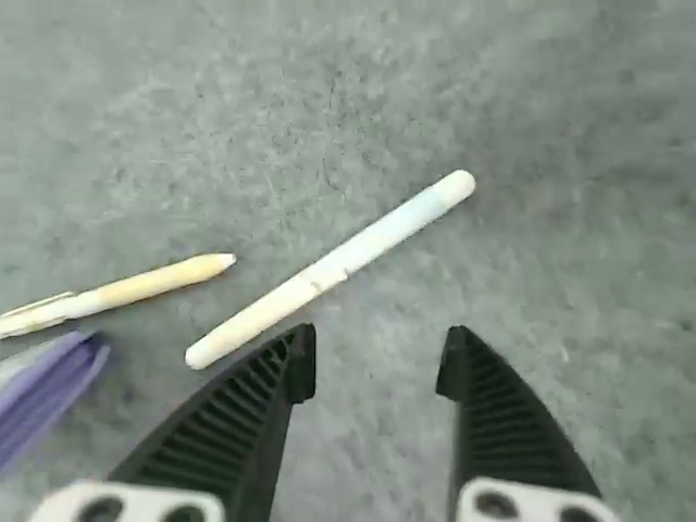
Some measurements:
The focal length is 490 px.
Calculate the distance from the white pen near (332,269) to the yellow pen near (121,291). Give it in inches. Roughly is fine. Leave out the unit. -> 4
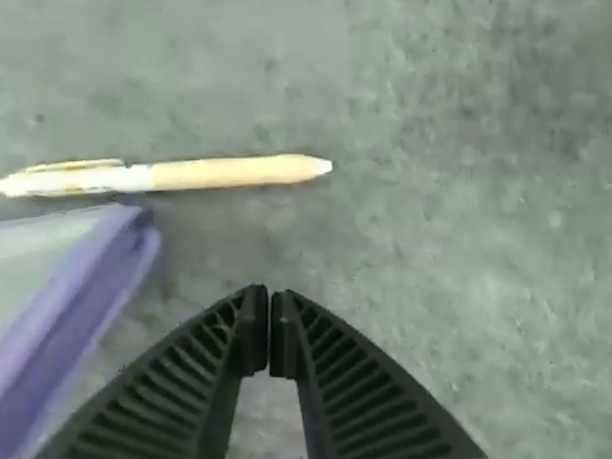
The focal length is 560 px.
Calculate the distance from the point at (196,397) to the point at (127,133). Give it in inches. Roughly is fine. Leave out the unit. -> 6
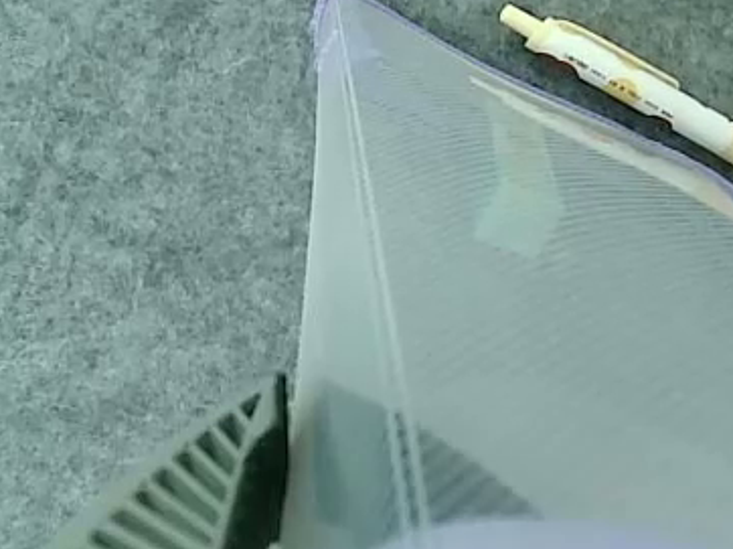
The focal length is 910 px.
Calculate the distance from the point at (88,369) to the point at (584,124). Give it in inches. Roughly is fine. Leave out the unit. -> 6
